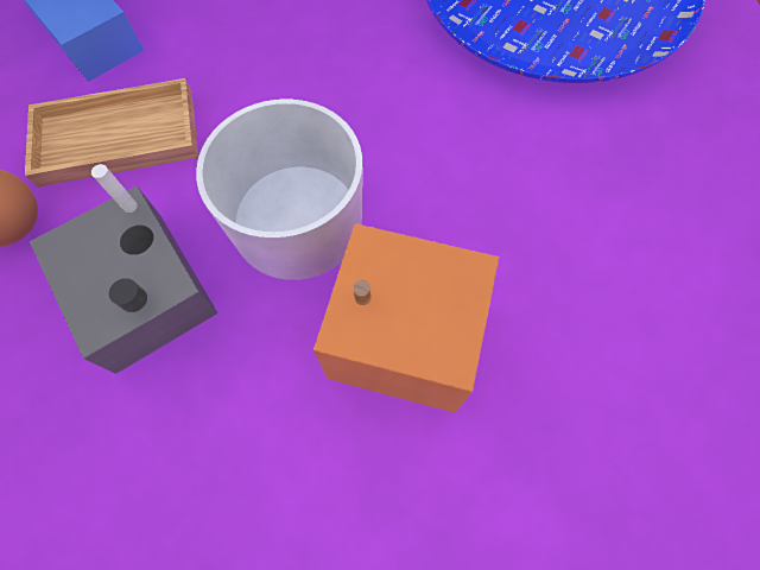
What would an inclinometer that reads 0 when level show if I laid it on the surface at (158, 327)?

90°.

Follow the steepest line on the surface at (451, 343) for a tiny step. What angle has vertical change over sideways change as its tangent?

0°.

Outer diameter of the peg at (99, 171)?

10 mm.

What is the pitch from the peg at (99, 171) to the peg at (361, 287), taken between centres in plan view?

179 mm.

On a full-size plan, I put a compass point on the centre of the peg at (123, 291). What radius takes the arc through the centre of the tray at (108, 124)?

170 mm.

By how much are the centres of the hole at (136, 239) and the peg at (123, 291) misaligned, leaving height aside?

43 mm.

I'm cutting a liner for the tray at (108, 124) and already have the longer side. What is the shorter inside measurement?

61 mm.

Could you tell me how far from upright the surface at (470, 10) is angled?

90°.

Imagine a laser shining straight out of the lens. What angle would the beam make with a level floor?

67°.

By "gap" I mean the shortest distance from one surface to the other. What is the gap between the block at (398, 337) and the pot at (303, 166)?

13 mm.

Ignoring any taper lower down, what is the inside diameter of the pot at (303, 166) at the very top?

97 mm.

